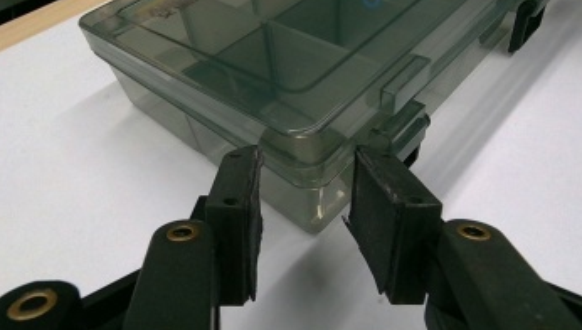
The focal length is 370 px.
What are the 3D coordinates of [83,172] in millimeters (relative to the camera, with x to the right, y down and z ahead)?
(-94, 3, 163)

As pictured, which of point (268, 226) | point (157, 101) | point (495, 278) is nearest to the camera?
point (495, 278)

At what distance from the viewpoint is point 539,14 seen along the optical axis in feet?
0.597

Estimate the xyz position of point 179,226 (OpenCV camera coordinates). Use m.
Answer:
(-0.022, 0.012, 0.072)

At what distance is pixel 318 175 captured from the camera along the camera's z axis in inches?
3.88

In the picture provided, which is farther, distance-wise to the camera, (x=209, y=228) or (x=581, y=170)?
(x=581, y=170)

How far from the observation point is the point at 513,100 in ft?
0.550

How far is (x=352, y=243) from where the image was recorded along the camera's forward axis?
0.421 feet

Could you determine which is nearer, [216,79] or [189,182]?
[216,79]

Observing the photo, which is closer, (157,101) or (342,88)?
(342,88)

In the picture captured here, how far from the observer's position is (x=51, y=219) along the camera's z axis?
0.147m

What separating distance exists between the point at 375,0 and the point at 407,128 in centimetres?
8.2

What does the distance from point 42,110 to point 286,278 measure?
16.8 centimetres

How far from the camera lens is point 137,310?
53 mm

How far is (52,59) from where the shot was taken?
22.9 centimetres

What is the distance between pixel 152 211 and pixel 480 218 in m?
0.124

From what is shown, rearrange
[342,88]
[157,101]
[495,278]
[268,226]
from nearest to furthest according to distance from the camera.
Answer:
[495,278] < [342,88] < [268,226] < [157,101]

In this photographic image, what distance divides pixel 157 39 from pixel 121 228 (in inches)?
3.00

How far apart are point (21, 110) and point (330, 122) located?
0.189 m

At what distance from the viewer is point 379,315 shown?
11.2cm

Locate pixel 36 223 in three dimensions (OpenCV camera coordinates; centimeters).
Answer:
(-10.5, 2.4, 14.6)

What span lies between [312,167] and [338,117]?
1.6cm

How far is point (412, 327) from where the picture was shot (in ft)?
0.355
